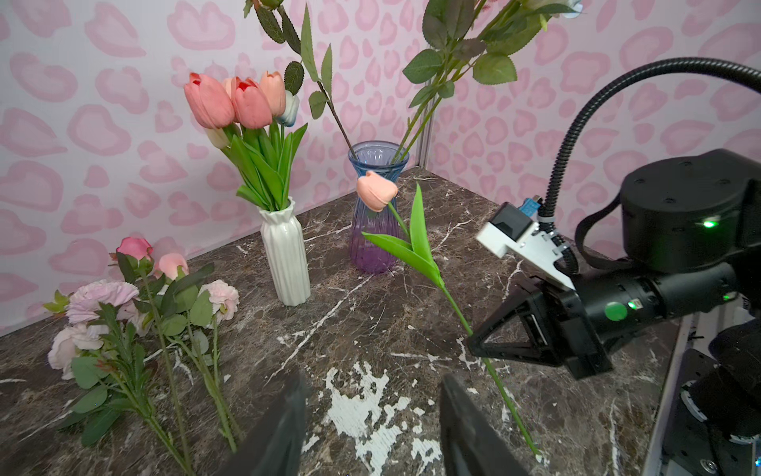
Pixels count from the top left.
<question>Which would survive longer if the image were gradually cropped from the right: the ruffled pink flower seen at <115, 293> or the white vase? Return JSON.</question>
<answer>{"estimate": "the ruffled pink flower"}</answer>
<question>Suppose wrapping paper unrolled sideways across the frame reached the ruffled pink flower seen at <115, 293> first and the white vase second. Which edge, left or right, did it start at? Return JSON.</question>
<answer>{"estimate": "left"}</answer>
